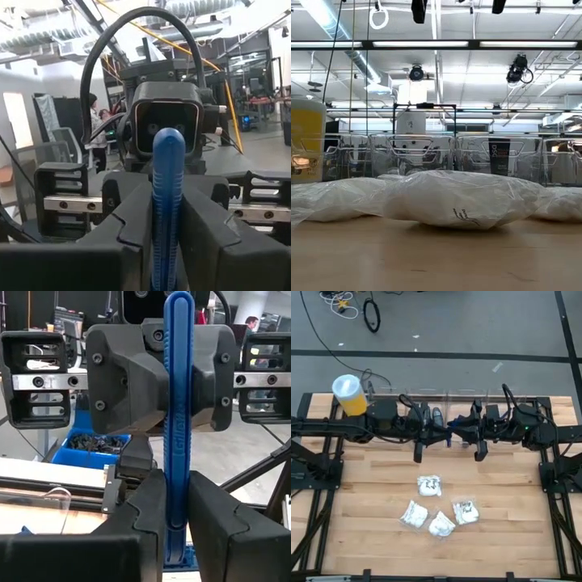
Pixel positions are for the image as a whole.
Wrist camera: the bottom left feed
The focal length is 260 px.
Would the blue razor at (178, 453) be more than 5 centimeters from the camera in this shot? Yes.
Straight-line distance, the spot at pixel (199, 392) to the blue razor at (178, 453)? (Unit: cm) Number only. 2.3
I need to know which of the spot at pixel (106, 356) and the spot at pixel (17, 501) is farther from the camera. spot at pixel (17, 501)
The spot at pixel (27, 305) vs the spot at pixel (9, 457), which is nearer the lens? spot at pixel (9, 457)
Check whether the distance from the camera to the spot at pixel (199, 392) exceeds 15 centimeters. No.
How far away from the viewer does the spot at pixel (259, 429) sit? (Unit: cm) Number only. 407.2
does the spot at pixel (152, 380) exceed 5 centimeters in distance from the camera Yes.
